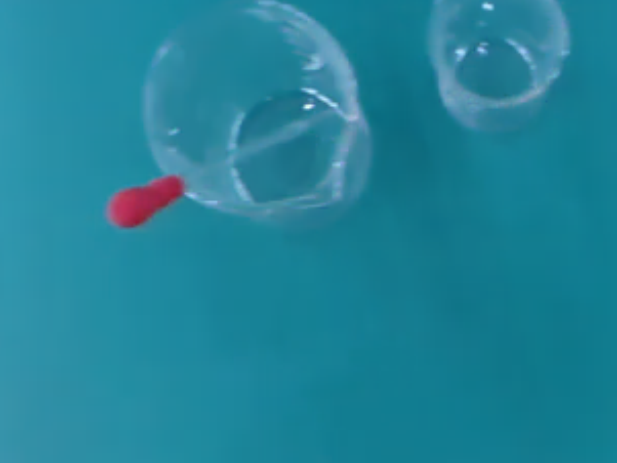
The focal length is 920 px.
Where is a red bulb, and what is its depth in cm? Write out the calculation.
Location: (138, 201)
Edges: (108, 218), (182, 181)
Size in pixels = sqrt((182 - 108)^2 + (218 - 181)^2) = 83 px
Real size: about 3.3 cm
Depth = focal length * real size / size in pixels = 920 * 3.3 / 83 = 36.6 cm
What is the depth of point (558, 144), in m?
0.47
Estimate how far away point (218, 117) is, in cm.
48.5
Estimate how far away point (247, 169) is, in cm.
48.3
